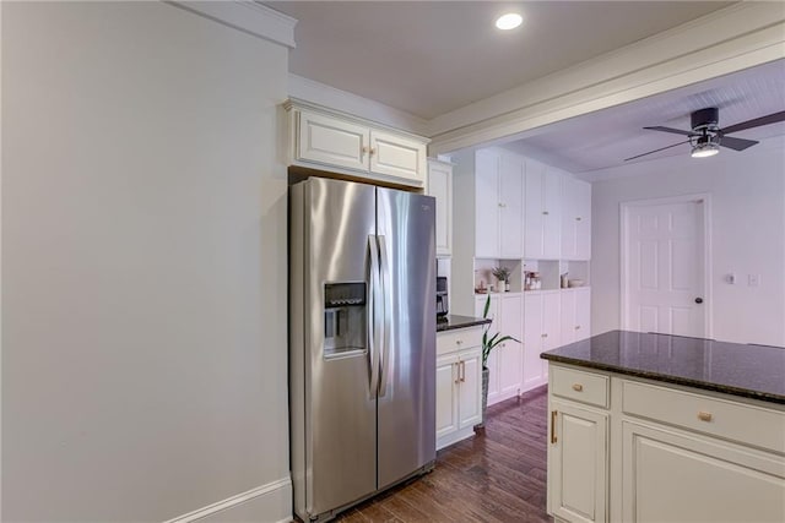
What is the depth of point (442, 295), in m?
3.242
